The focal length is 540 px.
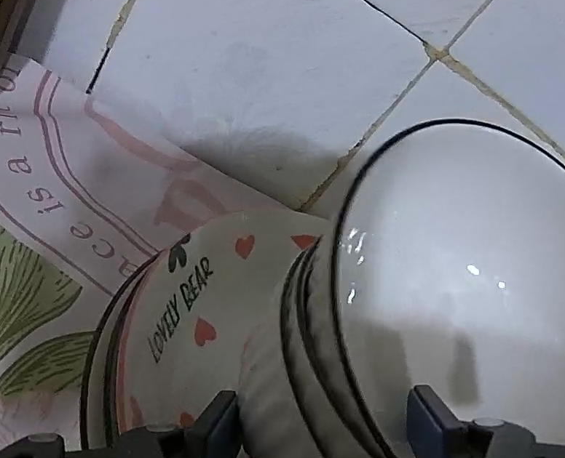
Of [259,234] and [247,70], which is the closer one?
[259,234]

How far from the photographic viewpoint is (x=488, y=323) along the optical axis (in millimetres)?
184

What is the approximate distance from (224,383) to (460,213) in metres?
0.105

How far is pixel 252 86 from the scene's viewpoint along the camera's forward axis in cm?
29.8

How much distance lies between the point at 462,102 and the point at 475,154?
0.140 m

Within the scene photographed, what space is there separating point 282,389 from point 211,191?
189 millimetres

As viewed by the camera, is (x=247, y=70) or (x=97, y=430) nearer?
(x=97, y=430)

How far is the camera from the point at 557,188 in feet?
0.555

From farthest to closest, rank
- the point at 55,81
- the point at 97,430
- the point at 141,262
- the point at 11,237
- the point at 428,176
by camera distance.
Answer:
the point at 55,81, the point at 141,262, the point at 11,237, the point at 428,176, the point at 97,430

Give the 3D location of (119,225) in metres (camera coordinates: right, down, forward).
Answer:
(-0.076, -0.003, 0.247)

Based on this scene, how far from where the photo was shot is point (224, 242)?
0.214m

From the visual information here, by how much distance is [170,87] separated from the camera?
0.984 feet

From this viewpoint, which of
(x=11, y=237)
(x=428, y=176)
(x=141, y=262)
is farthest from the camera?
(x=141, y=262)

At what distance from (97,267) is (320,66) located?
15.7 centimetres

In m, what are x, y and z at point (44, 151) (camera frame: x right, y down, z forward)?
(-0.117, -0.040, 0.248)

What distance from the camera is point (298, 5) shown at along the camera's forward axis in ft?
0.872

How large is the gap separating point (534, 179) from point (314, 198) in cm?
18.3

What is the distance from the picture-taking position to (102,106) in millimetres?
293

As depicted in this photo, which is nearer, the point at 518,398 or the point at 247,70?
the point at 518,398

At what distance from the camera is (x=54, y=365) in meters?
0.182

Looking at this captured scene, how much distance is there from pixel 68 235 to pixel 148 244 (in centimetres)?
3.9

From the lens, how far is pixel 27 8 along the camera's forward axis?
0.873ft

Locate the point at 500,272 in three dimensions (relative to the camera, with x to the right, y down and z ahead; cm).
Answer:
(7.7, 1.5, 18.2)
